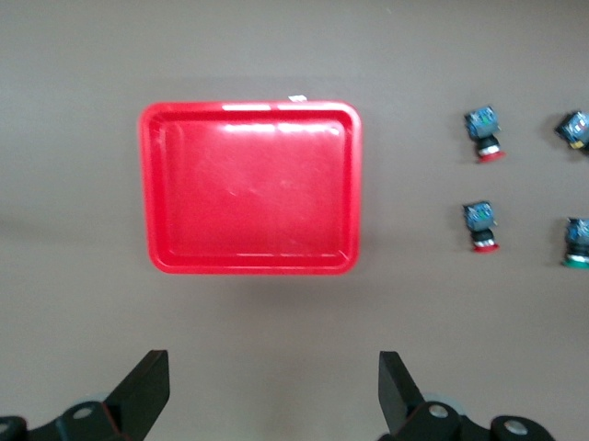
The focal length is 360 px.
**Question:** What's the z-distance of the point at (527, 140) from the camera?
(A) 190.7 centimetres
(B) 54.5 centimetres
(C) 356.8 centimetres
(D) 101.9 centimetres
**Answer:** B

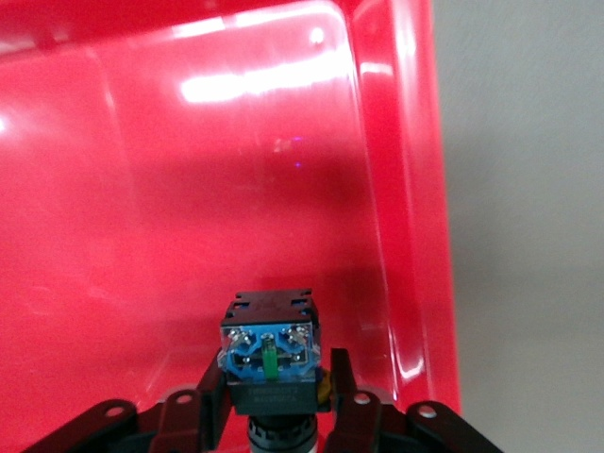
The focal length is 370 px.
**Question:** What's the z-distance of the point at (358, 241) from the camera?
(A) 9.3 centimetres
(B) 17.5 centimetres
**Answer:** B

